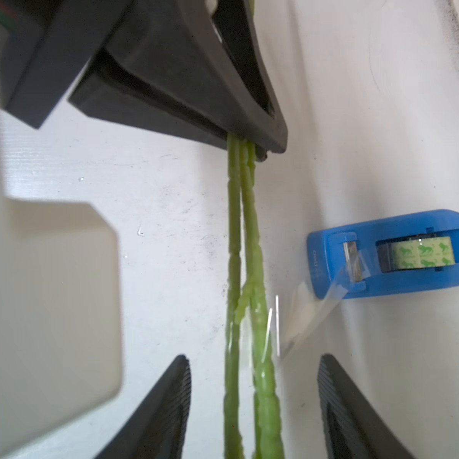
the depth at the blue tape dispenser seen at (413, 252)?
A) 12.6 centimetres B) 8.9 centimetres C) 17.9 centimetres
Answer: C) 17.9 centimetres
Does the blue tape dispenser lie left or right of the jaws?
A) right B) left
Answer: A) right
